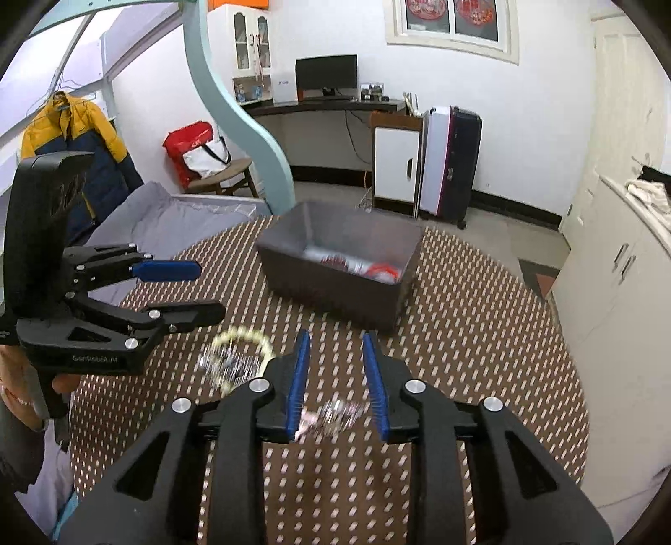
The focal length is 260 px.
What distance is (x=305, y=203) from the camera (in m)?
0.290

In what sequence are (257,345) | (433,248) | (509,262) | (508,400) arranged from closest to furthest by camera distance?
(508,400), (257,345), (433,248), (509,262)

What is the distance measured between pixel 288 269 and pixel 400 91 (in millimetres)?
2002

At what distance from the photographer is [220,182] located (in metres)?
1.387

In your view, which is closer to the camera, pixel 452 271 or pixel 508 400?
pixel 508 400

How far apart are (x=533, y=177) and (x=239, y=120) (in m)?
2.115

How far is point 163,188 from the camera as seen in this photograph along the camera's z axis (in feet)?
3.220

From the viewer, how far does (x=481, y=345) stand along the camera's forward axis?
8.15 inches

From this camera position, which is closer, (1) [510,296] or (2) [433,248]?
(1) [510,296]

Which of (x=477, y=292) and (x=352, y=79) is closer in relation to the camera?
(x=477, y=292)

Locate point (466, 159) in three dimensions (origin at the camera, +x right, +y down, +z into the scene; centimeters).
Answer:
(78.0, -68.3, 129.5)

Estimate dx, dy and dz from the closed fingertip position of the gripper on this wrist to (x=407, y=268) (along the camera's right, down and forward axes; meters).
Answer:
(0.055, -0.041, 0.068)

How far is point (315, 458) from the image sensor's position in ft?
0.488

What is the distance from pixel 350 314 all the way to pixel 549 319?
22.9 cm

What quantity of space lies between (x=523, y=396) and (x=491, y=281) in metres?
0.145

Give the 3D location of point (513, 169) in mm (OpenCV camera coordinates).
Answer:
(1424, -834, 1592)

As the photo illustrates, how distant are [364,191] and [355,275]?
2.018 meters

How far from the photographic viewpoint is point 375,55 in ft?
4.702

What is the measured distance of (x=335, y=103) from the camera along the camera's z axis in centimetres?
140.5

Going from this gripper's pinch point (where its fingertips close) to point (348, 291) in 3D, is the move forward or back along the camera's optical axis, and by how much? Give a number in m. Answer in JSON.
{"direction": "forward", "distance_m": 0.084}

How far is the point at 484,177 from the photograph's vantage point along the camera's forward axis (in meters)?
1.759

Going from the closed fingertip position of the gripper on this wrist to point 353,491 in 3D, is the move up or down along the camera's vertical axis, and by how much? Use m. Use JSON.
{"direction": "down", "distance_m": 0.109}

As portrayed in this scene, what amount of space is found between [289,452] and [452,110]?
5.322ft

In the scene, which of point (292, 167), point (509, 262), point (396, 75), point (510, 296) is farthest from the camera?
point (292, 167)

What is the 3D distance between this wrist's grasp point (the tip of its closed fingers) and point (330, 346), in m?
0.097

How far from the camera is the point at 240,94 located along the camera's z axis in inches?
61.04

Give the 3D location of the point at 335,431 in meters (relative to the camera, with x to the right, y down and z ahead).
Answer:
(0.000, 0.113, 0.163)
